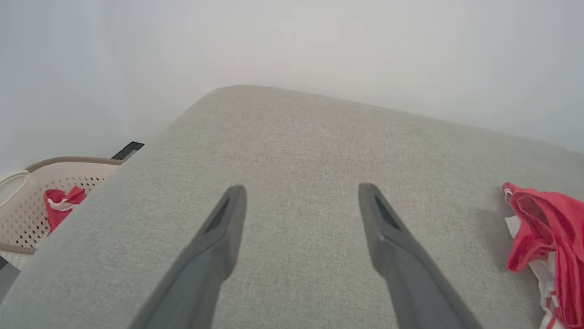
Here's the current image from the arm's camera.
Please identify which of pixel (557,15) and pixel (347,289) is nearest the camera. pixel (347,289)
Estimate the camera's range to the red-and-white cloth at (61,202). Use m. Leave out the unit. 0.631
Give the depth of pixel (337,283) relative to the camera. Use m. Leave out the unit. 0.249
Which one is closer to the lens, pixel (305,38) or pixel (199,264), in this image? pixel (199,264)
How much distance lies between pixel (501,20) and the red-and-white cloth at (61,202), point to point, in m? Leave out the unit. 0.954
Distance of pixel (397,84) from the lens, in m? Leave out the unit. 0.582
